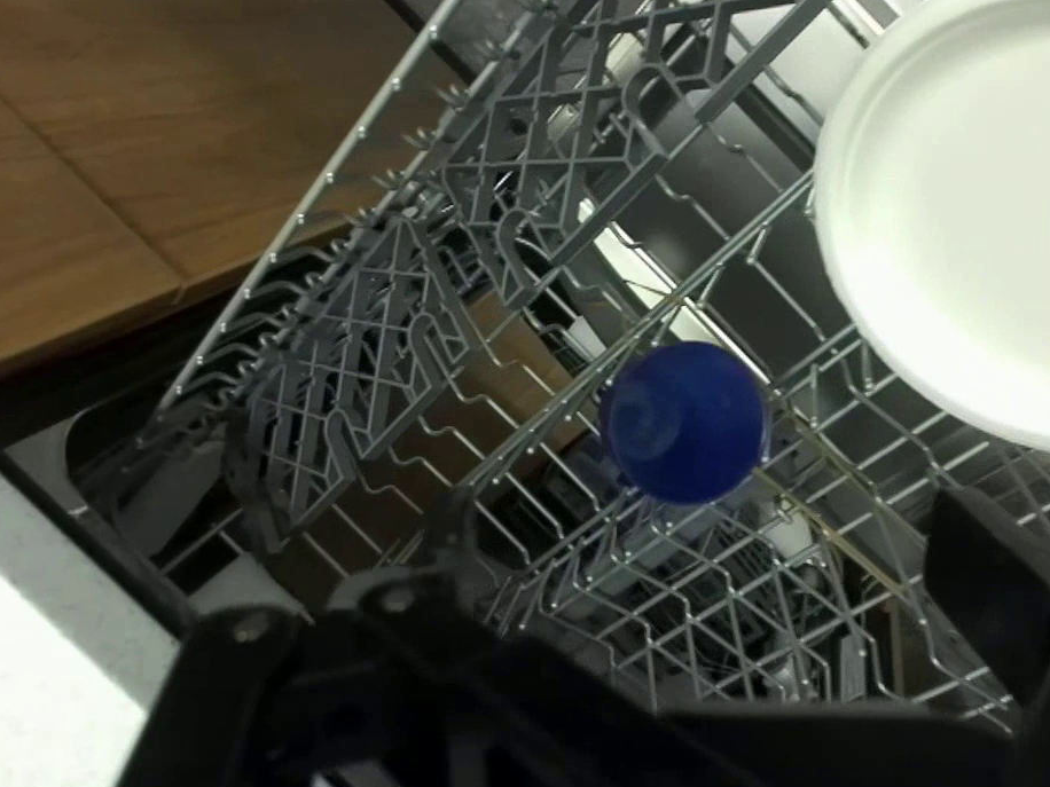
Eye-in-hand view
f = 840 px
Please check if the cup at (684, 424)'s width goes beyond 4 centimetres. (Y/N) Y.
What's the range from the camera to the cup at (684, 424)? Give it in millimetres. Close to 407 millimetres.
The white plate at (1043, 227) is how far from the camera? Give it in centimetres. The depth is 29.8 centimetres.
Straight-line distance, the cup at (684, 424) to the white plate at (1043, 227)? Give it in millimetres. It's about 169 millimetres.
